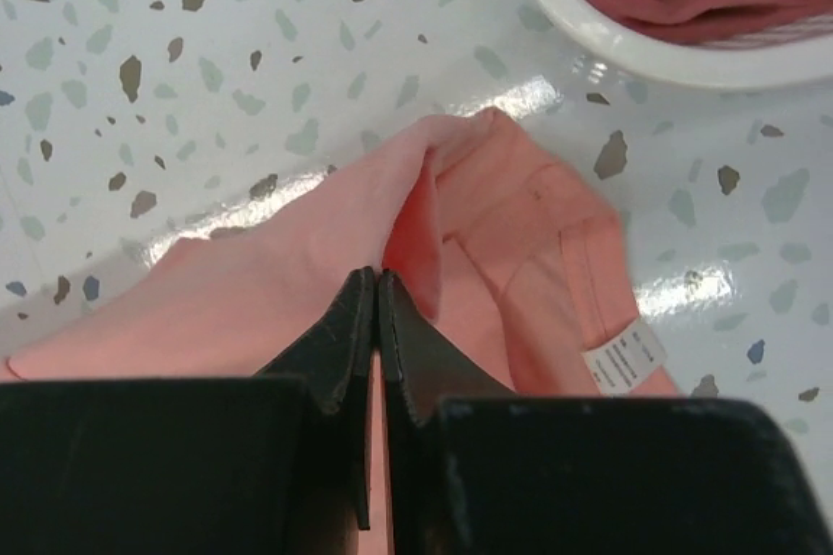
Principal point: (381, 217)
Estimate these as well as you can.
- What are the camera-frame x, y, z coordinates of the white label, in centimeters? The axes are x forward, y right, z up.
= (26.6, 11.3, -6.9)
